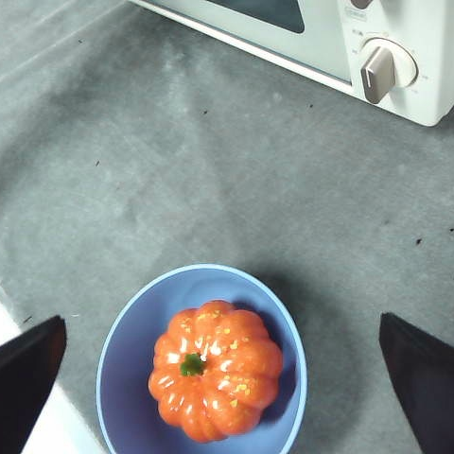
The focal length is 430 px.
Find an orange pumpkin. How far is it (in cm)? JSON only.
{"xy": [218, 359], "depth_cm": 24.5}
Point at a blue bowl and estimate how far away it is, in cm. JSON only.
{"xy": [133, 427], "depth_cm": 27.3}
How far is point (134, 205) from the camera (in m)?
0.38
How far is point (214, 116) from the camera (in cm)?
38.6
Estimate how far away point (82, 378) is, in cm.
34.2
